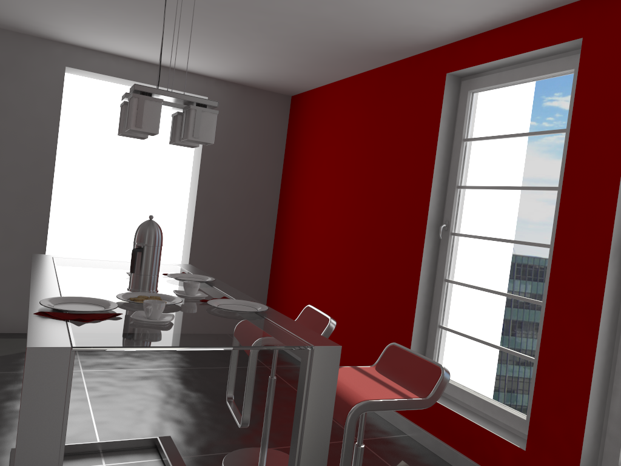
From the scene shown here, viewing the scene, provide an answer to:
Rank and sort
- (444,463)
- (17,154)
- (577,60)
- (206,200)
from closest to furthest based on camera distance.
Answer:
(577,60) → (444,463) → (17,154) → (206,200)

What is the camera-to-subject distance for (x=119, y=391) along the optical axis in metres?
3.70

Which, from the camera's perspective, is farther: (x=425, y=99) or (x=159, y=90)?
(x=425, y=99)

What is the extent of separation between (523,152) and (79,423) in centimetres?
300

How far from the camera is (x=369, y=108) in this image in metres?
4.37

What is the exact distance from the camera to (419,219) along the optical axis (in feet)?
12.1

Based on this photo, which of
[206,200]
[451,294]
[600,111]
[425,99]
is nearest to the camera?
[600,111]

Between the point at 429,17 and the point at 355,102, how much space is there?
146 cm

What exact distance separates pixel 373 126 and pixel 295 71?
981 mm

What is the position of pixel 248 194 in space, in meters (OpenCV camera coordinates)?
(-0.65, -0.40, 5.66)

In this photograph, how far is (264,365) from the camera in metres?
4.72

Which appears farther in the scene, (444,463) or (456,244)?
(456,244)

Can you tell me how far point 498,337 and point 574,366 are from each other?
604 millimetres

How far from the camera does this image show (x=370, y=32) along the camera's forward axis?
3.54 meters

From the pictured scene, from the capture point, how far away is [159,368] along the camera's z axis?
4.28 meters

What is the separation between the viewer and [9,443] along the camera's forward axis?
2779 mm

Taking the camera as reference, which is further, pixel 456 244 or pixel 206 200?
pixel 206 200

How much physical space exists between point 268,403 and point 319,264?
2149 mm

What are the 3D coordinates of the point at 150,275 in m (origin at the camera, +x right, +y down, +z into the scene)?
(-0.59, 0.16, 1.98)

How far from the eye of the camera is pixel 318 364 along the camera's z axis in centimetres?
150

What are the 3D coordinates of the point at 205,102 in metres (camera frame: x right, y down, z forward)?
(-0.38, -0.47, 1.95)

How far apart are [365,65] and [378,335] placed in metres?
2.12

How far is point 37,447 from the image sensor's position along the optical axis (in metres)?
1.19
